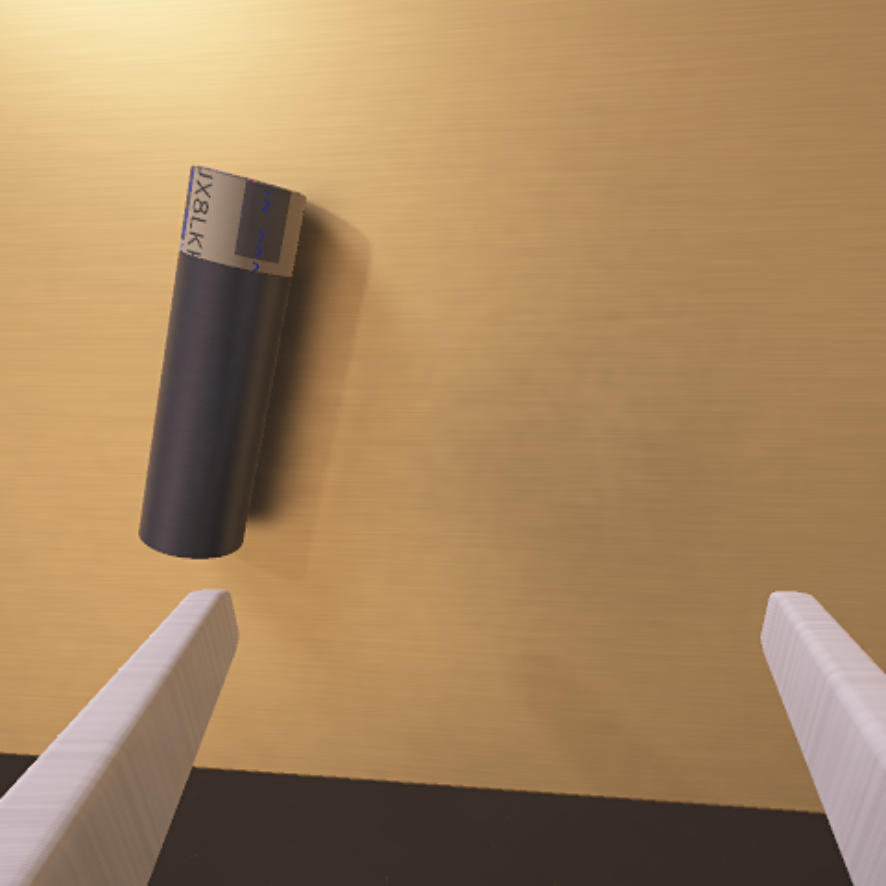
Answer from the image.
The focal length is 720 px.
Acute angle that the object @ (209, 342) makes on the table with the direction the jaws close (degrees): 75
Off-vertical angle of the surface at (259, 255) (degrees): 45
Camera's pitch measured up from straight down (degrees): 16
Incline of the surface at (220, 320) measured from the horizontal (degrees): 18
